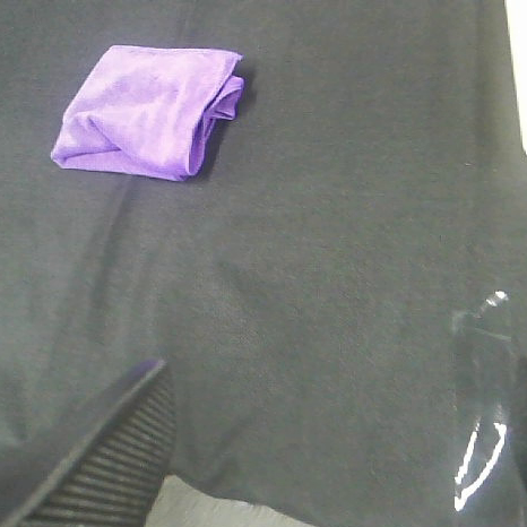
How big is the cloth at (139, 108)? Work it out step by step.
Actual span: about 16.0 cm
Edges: (73, 101), (231, 119)
Span in pixels = sqrt((231 - 73)^2 + (119 - 101)^2) = 159 px
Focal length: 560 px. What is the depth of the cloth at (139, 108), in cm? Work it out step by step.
Distance = focal length * actual span / span in pixels = 560 * 16.0 / 159 = 56.4 cm
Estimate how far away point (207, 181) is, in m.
0.546
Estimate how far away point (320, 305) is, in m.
0.472
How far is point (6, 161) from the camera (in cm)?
58.5
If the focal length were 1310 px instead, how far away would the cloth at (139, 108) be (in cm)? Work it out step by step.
Distance = focal length * actual span / span in pixels = 1310 * 16.0 / 159 = 131.8 cm
